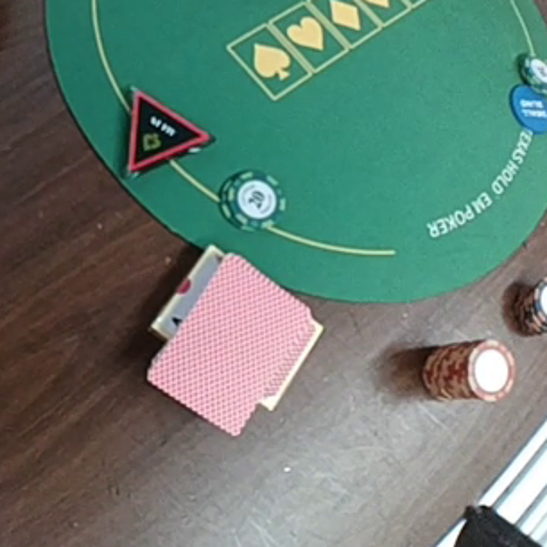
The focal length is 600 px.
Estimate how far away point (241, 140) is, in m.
0.425
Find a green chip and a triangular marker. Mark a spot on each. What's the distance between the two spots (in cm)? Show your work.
Green chip: at (251, 199), depth: about 40.6 cm
Triangular marker: at (165, 135), depth: about 40.4 cm
Gap across the image: about 7.3 cm
Depth gap = 40.6 - 40.4 = 0.2 cm
Straight-line distance = sqrt(gap across the image^2 + depth gap^2) = sqrt(7.3^2 + 0.2^2) = 7.3 cm
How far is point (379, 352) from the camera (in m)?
0.404
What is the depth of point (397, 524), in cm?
37.3
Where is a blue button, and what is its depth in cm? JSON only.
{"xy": [531, 108], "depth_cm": 48.7}
